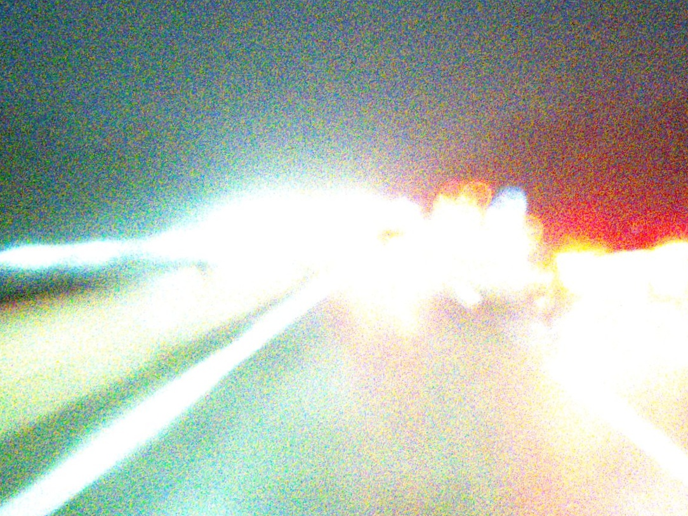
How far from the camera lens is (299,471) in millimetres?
6793

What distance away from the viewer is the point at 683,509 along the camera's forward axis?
581 centimetres

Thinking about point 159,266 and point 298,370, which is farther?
point 159,266

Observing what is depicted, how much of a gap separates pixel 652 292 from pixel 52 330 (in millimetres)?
7299

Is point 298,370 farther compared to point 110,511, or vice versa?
point 298,370

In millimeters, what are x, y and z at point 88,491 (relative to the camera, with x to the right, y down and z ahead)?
(-1552, 1358, 6430)

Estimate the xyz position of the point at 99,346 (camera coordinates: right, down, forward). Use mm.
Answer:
(-2536, 880, 10952)

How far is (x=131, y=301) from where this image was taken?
40.1ft

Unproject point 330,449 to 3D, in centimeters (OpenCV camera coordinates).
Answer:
(-9, 133, 752)

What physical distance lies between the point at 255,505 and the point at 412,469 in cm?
126

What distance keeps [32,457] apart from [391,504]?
8.92 feet

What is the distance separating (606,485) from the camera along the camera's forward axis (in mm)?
6255

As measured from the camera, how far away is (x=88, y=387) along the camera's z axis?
9.88 meters

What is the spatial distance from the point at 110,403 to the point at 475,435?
3348mm

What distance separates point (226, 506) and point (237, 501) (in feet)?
0.22

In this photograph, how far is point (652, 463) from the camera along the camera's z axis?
6885mm

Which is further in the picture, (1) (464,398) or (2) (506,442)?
(1) (464,398)

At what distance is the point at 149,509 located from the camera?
232 inches

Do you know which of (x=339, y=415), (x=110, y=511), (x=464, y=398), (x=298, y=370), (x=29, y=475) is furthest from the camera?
(x=298, y=370)

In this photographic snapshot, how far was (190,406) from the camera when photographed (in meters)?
9.56

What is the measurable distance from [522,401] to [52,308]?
439 centimetres

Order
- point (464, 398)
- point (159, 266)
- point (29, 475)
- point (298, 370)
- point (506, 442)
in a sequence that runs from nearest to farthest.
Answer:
point (29, 475)
point (506, 442)
point (464, 398)
point (298, 370)
point (159, 266)

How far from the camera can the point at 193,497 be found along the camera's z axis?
6.20 meters
